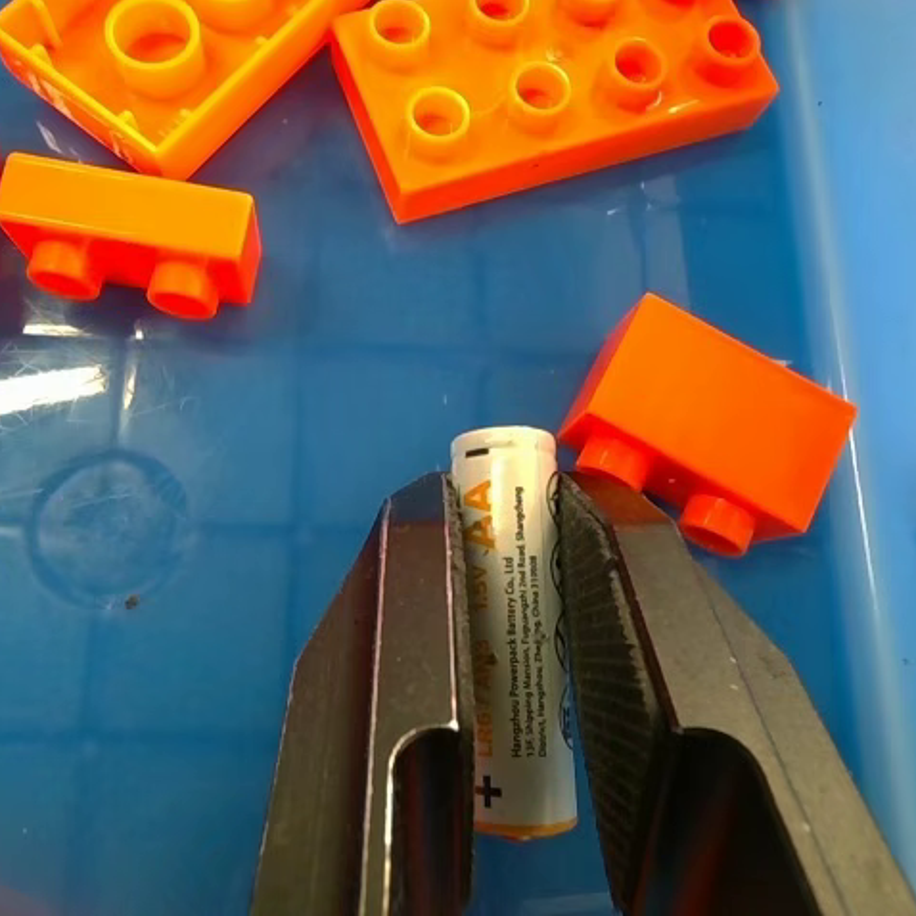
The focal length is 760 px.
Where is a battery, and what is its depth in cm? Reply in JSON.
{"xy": [504, 466], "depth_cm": 9.3}
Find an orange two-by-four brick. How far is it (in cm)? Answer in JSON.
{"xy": [683, 412], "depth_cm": 10.1}
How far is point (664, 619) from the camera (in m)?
0.066
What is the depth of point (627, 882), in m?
0.066
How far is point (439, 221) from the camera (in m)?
0.120
